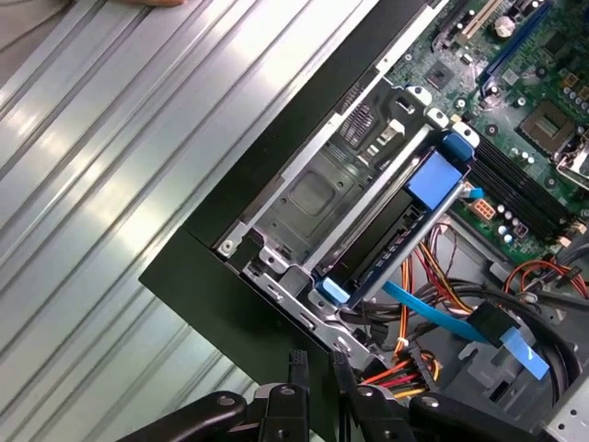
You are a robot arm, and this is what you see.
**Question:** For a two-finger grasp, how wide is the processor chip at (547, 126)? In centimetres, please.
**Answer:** ~4.0 cm

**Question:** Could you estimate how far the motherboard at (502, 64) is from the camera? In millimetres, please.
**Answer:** ~344 mm

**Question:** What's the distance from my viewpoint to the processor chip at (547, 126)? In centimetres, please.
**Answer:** ~34.6 cm

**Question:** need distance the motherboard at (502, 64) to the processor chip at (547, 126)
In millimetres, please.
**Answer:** ~73 mm

